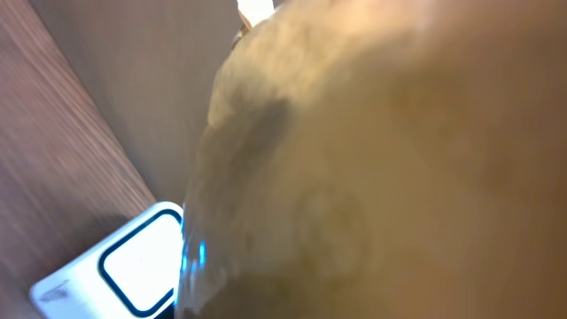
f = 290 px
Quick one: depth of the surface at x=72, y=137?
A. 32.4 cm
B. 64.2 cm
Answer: A.
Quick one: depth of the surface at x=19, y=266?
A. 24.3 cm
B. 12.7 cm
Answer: A.
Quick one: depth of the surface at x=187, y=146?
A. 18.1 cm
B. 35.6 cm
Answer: B.
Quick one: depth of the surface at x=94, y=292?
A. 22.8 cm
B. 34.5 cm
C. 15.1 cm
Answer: A.
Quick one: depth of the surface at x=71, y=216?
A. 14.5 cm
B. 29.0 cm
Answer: B.
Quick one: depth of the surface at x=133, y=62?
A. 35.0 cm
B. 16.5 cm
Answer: A.
